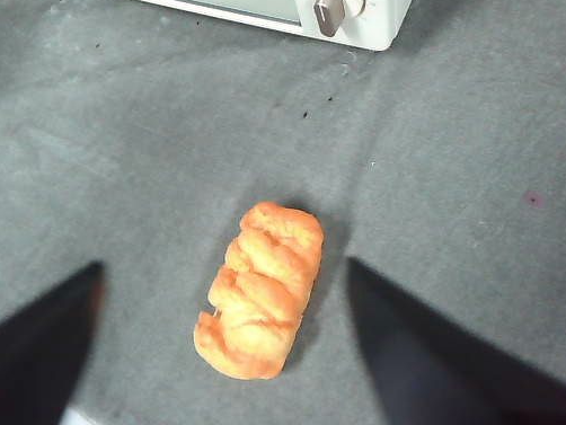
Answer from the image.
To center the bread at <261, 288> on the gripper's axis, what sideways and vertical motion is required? 22 mm to the right / 109 mm down
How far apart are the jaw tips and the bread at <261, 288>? about 182 mm
